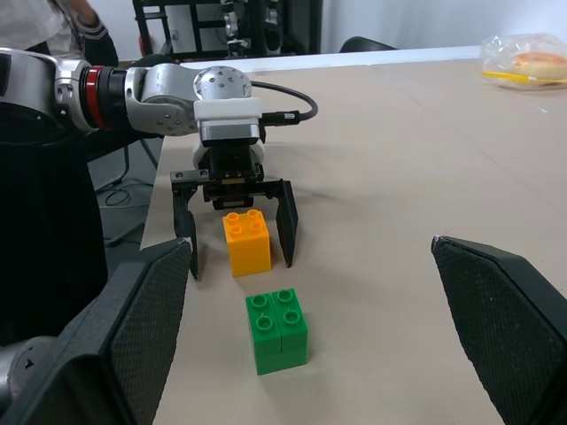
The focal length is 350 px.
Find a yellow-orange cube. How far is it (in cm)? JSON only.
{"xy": [245, 241], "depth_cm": 24.2}
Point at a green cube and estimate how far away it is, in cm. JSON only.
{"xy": [277, 329], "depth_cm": 18.1}
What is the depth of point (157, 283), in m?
0.075
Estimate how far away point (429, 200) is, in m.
0.338
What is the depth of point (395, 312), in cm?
23.4
